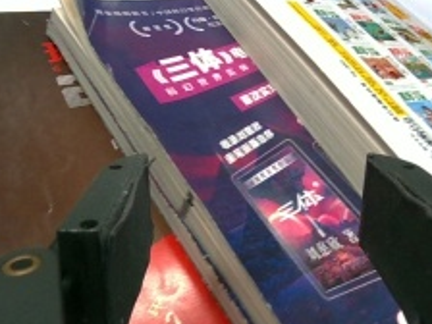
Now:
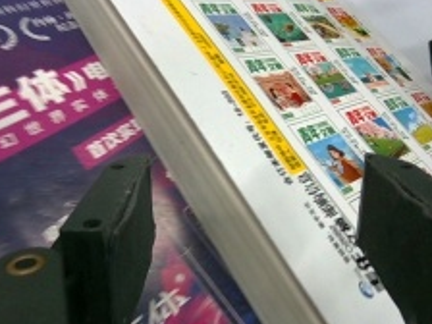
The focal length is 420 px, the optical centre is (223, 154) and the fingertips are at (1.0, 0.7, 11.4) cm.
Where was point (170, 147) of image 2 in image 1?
[301, 98]
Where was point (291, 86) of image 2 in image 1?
[388, 66]
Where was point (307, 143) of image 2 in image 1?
[406, 101]
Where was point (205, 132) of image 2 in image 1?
[333, 80]
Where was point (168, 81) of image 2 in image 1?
[303, 49]
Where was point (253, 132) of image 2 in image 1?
[366, 87]
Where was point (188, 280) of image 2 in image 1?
[321, 186]
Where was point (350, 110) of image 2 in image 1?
out of view
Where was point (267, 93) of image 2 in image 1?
[371, 67]
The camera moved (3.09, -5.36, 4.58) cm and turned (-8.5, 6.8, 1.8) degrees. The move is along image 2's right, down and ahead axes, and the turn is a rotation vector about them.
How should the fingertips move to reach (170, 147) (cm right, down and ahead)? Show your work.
Same point in image 1: (301, 98)
Lens distortion: small
Corrected for the turn = (301, 98) rotated by (8.5, -6.8, -1.8) degrees = (249, 32)
Shift in y = 32 - 147 = -115 px
Pixels from centre = 32 - 154 = -122 px
Depth = (focal length * move down - pixels from centre * move ahead) / shift = (420 * (-5.36) - (-122) * 4.58) / (-115) = (-2251.2 - (-558.76)) / (-115) = -1692.44 / (-115) = 14.7 cm
Right of the camera = (x - centre x) * depth / focal length = (170 - 223) * 14.7 / 420 = -1.9 cm
Down from the camera = (y - centre y) * depth / focal length = (147 - 154) * 14.7 / 420 = -0.2 cm
Offset = (right, down, depth) - fingertips = (-1.9, -0.2, 14.7) - (1.0, 0.7, 11.4) = (-2.9, -0.9, 3.3) cm
Between the fingers? no
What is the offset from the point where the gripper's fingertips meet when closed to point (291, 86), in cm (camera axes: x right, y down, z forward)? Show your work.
Same point in image 1: (388, 66)
Lens distortion: small
Corrected for the turn = (388, 66) rotated by (8.5, -6.8, -1.8) degrees = (335, -1)
Shift in y = -1 - 86 = -87 px
Pixels from centre = -1 - 154 = -155 px
Depth = (focal length * move down - pixels from centre * move ahead) / shift = (420 * (-5.36) - (-155) * 4.58) / (-87) = (-2251.2 - (-709.9)) / (-87) = -1541.3 / (-87) = 17.7 cm
Right of the camera = (x - centre x) * depth / focal length = (291 - 223) * 17.7 / 420 = 2.9 cm
Down from the camera = (y - centre y) * depth / focal length = (86 - 154) * 17.7 / 420 = -2.9 cm
Offset = (right, down, depth) - fingertips = (2.9, -2.9, 17.7) - (1.0, 0.7, 11.4) = (1.9, -3.6, 6.3) cm
Between the fingers? no
